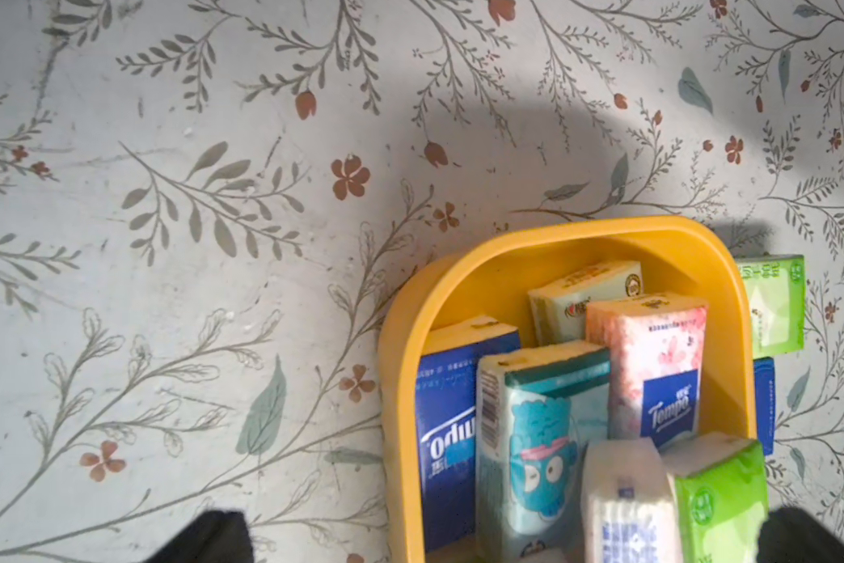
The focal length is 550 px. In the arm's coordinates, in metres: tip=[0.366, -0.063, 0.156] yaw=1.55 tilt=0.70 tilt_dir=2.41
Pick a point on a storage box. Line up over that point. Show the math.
Storage box: at (399, 383)
Where the gripper would land: (327, 379)
Offset right in the picture ≈ 0.007 m
Offset up in the picture ≈ 0.011 m
Picture right, in the arm's axes = (cos(yaw), sin(yaw)) = (cos(1.55), sin(1.55)) = (0.021, 1.000)
Picture up, in the arm's axes = (-sin(yaw), cos(yaw)) = (-1.000, 0.021)
Move = offset right × picture right + offset up × picture up = 0.007 × (0.021, 1.000) + 0.011 × (-1.000, 0.021) = (-0.011, 0.007) m
Target = tip + move = (0.366, -0.063) + (-0.011, 0.007) = (0.355, -0.056) m
Length of the move = √((-0.011)² + 0.007²) = 0.013 m
Already lined up (within 0.02 m)? 0.013 < 0.02, so yes
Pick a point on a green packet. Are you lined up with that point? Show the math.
Green packet: at (773, 304)
Where the gripper would land: (327, 379)
Offset right in the picture ≈ 0.234 m
Offset up in the picture ≈ 0.019 m
Picture right, in the arm's axes = (cos(yaw), sin(yaw)) = (cos(1.55), sin(1.55)) = (0.021, 1.000)
Picture up, in the arm's axes = (-sin(yaw), cos(yaw)) = (-1.000, 0.021)
Move = offset right × picture right + offset up × picture up = 0.234 × (0.021, 1.000) + 0.019 × (-1.000, 0.021) = (-0.014, 0.234) m
Target = tip + move = (0.366, -0.063) + (-0.014, 0.234) = (0.352, 0.171) m
Length of the move = √((-0.014)² + 0.234²) = 0.234 m
Lined up (within 0.02 m)? 0.234 ≥ 0.02, so no
